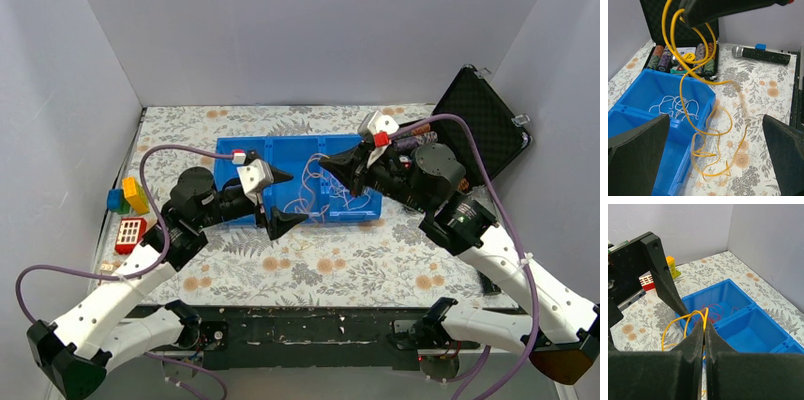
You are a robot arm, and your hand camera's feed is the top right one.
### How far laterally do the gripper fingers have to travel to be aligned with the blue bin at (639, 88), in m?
left by 0.240 m

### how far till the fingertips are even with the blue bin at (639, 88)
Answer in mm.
256 mm

